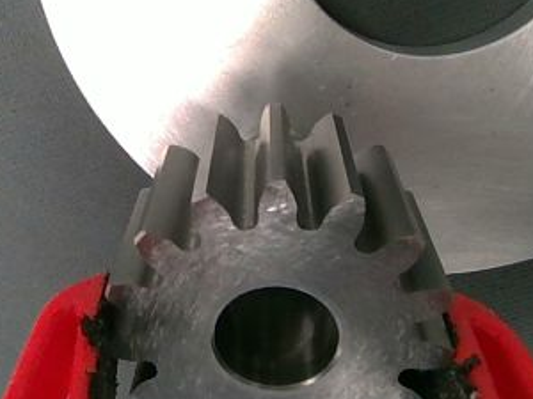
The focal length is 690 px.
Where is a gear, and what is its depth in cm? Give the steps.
Location: (322, 268)
Edge pixels: (117, 332), (430, 245)
Size in pixels = √((430 - 117)² + (332 - 245)²) = 325 px
Actual size ≈ 3.8 cm
Depth = focal length · actual size / size in pixels = 690 · 3.8 / 325 = 8.1 cm
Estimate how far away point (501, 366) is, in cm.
7.6
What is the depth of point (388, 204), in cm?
8.3
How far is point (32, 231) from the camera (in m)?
0.140
